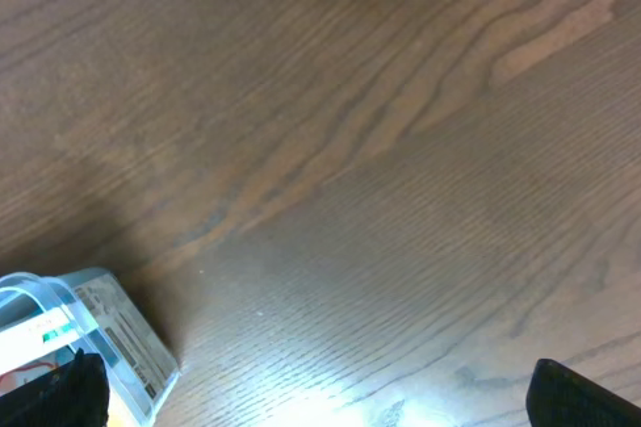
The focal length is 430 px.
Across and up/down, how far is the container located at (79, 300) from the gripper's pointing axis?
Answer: left: 15.1cm / down: 7.8cm
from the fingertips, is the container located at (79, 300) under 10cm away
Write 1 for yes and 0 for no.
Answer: 0
